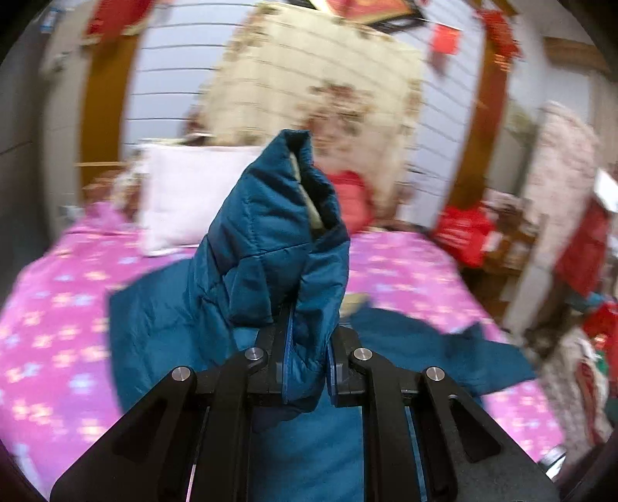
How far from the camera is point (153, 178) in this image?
61.6 cm

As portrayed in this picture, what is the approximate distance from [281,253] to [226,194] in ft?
2.213

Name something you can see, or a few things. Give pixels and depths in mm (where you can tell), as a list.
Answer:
- teal quilted puffer jacket (267,247): 98 mm
- pink flower-print bedspread (58,309)

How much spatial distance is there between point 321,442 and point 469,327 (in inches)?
18.11

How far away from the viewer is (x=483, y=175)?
122.8cm

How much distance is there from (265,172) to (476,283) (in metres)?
1.471

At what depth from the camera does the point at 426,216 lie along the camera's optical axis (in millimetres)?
1343

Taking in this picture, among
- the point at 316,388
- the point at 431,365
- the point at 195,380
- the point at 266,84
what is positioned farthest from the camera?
the point at 266,84

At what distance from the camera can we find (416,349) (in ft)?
1.536

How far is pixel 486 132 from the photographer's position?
1.074 metres

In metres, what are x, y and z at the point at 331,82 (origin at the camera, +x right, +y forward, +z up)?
(0.100, 0.773, 0.685)

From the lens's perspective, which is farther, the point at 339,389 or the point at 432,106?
the point at 432,106

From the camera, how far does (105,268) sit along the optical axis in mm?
442

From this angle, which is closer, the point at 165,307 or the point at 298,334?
the point at 298,334

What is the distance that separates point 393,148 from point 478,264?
2.683ft

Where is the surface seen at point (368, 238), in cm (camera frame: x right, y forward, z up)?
(26.8, 100.0, 6.2)

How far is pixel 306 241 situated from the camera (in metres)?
0.097

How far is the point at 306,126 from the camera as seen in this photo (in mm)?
871
